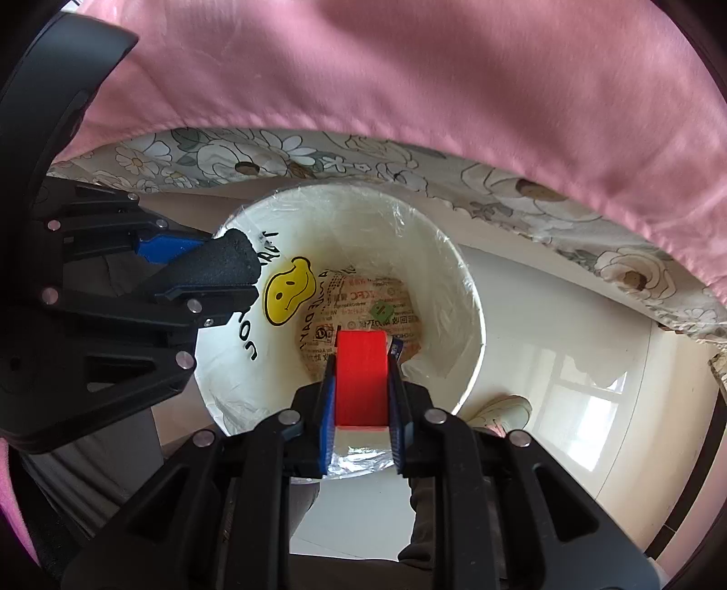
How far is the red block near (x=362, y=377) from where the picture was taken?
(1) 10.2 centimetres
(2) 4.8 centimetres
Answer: (1) 10.2 centimetres
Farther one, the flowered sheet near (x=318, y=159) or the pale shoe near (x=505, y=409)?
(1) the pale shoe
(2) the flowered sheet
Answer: (1) the pale shoe
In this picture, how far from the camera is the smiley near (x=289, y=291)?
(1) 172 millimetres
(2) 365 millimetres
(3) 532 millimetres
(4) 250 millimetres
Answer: (2) 365 millimetres
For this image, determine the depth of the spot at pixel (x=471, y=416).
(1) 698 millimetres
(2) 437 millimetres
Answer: (2) 437 millimetres
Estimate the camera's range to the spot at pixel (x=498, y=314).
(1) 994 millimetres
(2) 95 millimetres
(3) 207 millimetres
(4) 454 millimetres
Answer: (4) 454 millimetres
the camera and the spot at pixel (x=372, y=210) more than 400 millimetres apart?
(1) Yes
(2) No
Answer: (2) No
